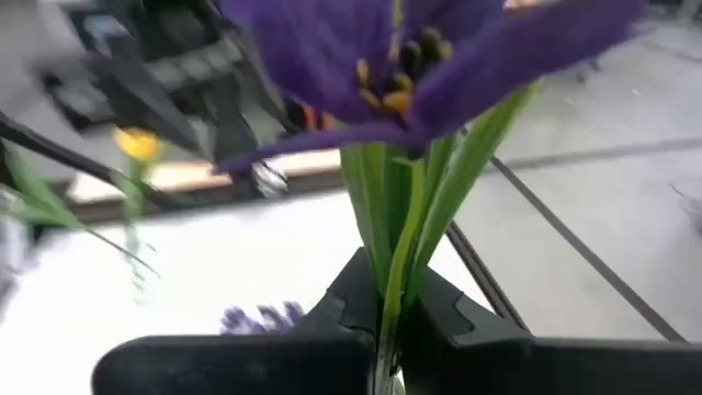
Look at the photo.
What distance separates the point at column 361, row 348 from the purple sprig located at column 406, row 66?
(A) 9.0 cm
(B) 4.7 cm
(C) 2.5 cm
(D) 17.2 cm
(B) 4.7 cm

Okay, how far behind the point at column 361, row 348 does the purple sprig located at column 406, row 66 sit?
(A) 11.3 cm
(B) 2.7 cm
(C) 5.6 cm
(B) 2.7 cm

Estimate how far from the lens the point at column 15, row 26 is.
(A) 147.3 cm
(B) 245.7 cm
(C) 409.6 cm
(C) 409.6 cm

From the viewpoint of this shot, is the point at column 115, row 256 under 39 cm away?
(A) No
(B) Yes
(A) No

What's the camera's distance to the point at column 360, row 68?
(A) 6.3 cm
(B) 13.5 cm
(A) 6.3 cm

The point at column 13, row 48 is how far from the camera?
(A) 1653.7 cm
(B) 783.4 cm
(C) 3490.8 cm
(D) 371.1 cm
(D) 371.1 cm

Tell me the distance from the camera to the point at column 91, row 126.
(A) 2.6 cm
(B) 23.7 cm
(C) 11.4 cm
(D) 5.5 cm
(B) 23.7 cm

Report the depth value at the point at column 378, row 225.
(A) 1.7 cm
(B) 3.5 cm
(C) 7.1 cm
(C) 7.1 cm

